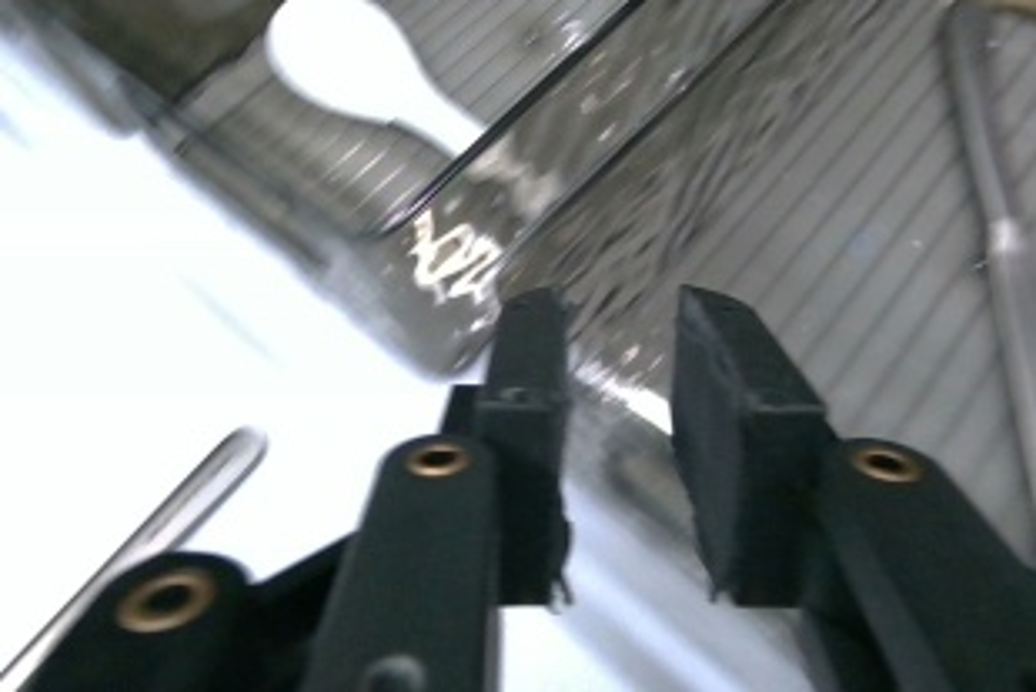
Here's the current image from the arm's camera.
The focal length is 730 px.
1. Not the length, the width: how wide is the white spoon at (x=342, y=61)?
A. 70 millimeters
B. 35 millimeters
B.
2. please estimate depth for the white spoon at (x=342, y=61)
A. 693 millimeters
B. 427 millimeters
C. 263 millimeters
C.
